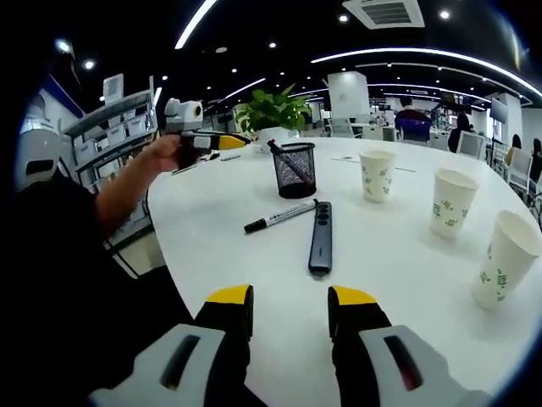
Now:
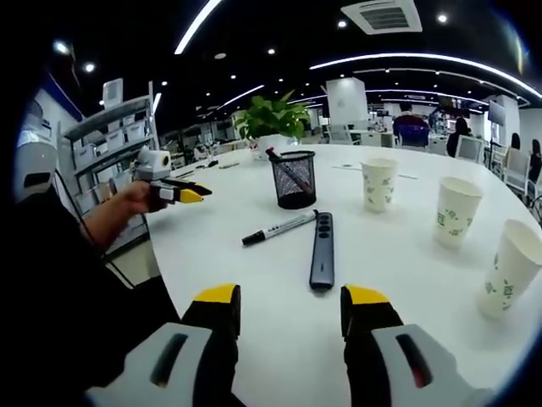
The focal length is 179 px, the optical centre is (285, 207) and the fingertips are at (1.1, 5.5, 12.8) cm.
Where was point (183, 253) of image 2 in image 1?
[188, 241]
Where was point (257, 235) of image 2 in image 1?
[259, 222]
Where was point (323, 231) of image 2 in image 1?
[322, 219]
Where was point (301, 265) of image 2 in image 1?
[301, 251]
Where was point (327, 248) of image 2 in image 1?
[326, 234]
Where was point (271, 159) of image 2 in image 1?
[272, 151]
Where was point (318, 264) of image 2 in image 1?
[316, 249]
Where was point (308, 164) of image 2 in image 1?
[308, 155]
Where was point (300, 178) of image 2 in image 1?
[300, 169]
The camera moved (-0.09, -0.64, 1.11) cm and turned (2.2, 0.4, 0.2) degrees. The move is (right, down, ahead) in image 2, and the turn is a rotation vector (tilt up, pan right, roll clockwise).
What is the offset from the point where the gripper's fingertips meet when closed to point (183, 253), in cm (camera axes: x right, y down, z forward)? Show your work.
In image 1: (188, 241)
Lens distortion: too large to triangulate
Estimated depth ≈ 25.0 cm
Right of the camera ≈ -16.7 cm
Down from the camera ≈ 7.5 cm
From the fingertips = (right, down, depth) − fingertips = (-16.7, 7.5, 25.0) − (1.1, 5.5, 12.8) = (-17.8, 2.0, 12.2) cm
Would closing now pinch that exact spot? no
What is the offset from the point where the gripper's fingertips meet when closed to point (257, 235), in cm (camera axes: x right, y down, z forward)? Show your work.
In image 1: (259, 222)
Lens distortion: small
Corrected for the turn = (259, 222) rotated by (-2.2, -0.4, -0.2) degrees = (258, 229)
Disparity in y = 229 − 235 = -6 px, too small to triangulate
Estimated depth ≈ 25.5 cm
Right of the camera = (x − centre x) × depth ÷ focal length = (257 − 285) × 25.5 ÷ 179 = -4.0 cm
Down from the camera = (y − centre y) × depth ÷ focal length = (235 − 207) × 25.5 ÷ 179 = 4.0 cm
From the fingertips = (right, down, depth) − fingertips = (-4.0, 4.0, 25.5) − (1.1, 5.5, 12.8) = (-5.1, -1.5, 12.7) cm
Would closing now pinch that exact spot? no
